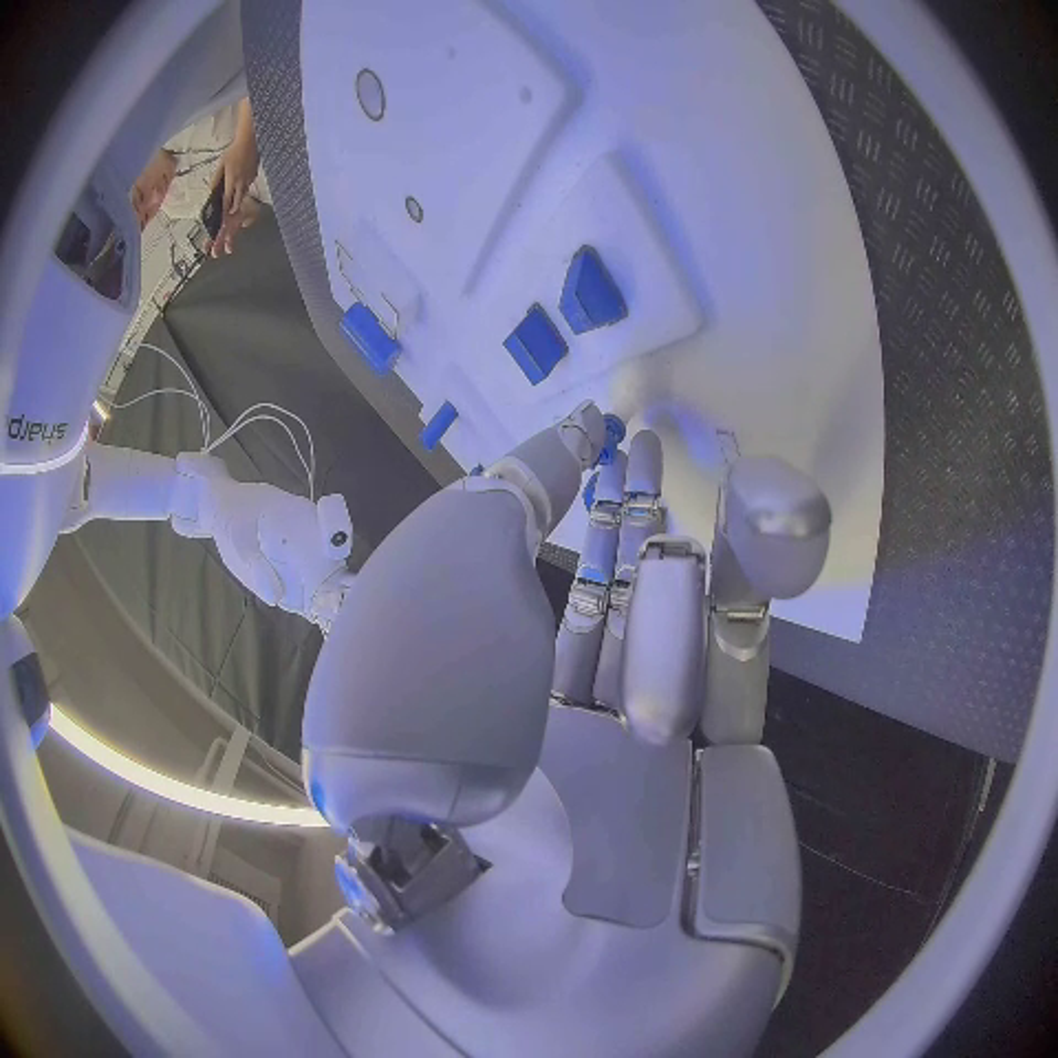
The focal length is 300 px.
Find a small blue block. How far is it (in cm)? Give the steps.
Pixel: (534, 342)
Endpoints: (520, 323), (552, 367)
Size in pixels = √((552 - 520)² + (367 - 323)²) = 54 px
True size ≈ 2.0 cm
Distance from the camera = focal length · true size / size in pixels = 300 · 2.0 / 54 = 11.1 cm
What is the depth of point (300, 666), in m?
0.904
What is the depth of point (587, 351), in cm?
11.7
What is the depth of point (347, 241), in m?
0.145
